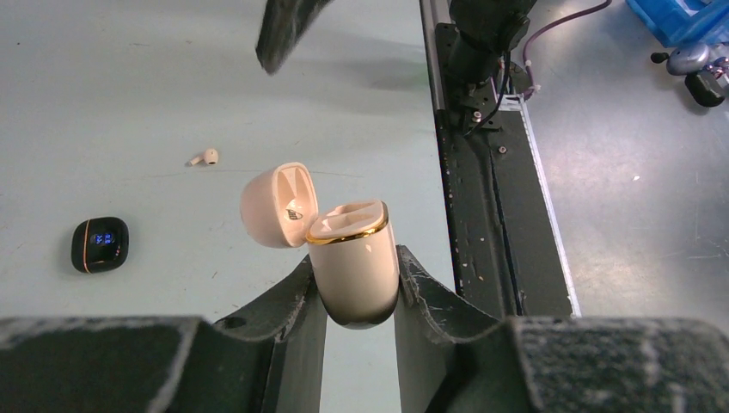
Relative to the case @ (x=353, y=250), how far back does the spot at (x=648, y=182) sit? Around 39.0 centimeters.
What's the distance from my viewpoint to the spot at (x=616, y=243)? Around 43.1 centimeters.
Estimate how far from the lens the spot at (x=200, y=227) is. Around 37.9 centimeters.
